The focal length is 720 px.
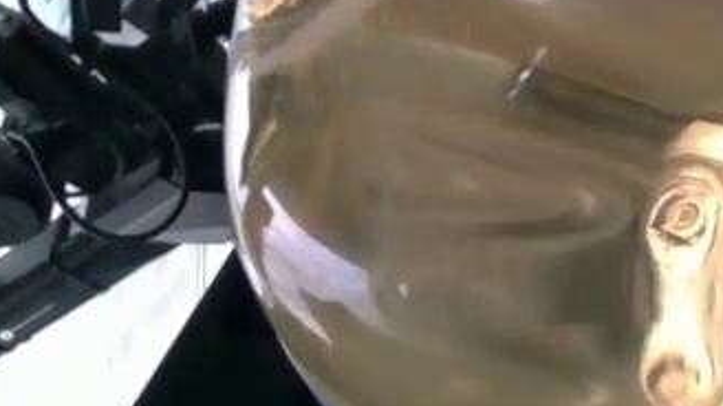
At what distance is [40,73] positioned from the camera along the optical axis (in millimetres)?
593

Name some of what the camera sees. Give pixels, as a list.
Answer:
- bottle (664, 177)

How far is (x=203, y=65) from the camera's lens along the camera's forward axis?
61.4 cm

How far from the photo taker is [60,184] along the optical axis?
63.0 cm

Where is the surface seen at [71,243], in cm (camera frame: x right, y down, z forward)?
(-24.5, 3.4, 67.6)

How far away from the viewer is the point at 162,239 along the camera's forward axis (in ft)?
2.142

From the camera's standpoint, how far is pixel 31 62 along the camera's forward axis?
0.589 meters

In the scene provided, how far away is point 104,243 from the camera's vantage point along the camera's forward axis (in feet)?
2.178

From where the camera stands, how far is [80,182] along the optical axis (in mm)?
629

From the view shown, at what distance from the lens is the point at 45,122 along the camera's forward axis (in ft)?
1.996
